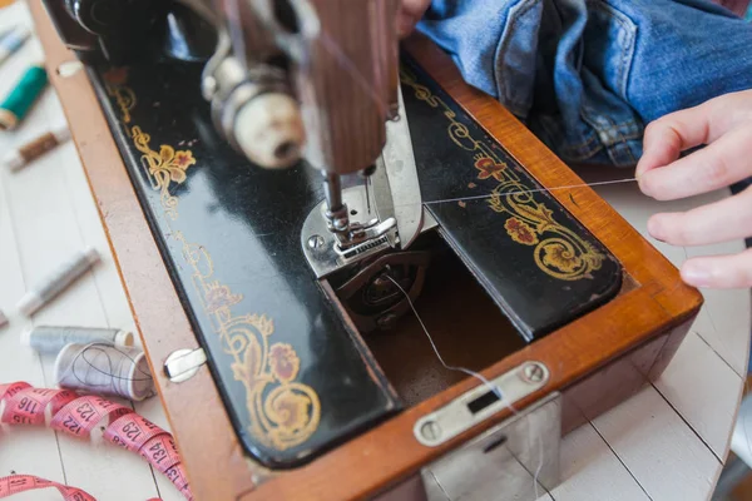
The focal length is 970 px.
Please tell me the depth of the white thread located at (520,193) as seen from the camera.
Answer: 44.8 cm
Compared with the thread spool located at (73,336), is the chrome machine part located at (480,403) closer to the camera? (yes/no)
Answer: yes
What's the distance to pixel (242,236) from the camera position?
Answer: 44.5 cm
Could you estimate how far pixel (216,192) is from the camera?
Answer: 46.4 cm
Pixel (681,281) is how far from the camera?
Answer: 41.5 cm
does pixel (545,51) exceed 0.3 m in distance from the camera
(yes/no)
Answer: yes
